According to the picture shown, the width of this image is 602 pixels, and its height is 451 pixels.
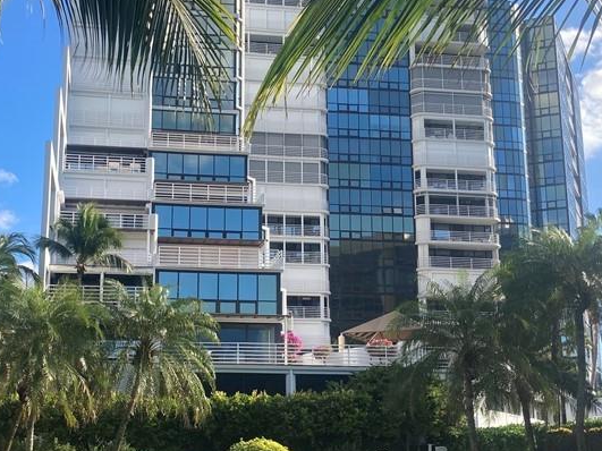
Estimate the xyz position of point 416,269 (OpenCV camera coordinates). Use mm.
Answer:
(9900, 3758, 74592)

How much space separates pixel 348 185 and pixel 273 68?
72.2 metres

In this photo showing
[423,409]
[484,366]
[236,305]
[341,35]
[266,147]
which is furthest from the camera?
[266,147]

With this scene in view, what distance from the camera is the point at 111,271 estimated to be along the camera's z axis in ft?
163

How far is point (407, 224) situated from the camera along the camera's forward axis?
250ft

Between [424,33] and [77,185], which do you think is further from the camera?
[77,185]

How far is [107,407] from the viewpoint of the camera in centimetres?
3130

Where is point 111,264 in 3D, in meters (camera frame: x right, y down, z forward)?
(-10.70, 2.21, 48.14)

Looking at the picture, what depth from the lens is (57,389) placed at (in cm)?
2384

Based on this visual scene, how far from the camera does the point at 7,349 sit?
22.9 metres

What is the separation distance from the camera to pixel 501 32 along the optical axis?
4566 mm

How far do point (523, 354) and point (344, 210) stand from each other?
52.8 metres

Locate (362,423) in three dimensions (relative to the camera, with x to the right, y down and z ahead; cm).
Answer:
(288, 936, 4089)

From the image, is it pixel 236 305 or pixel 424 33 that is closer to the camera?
pixel 424 33

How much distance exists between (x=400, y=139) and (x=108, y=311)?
5430 cm

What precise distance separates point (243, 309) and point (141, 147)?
45.8 feet

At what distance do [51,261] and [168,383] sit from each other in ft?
90.9

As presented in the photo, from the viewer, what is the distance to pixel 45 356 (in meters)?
22.7

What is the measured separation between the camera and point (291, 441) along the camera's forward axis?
1587 inches

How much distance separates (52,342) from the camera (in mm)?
22806

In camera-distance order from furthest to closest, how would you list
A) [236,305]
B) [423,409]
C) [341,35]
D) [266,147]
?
1. [266,147]
2. [236,305]
3. [423,409]
4. [341,35]

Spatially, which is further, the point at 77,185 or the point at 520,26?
the point at 77,185

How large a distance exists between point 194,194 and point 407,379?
34.3 metres
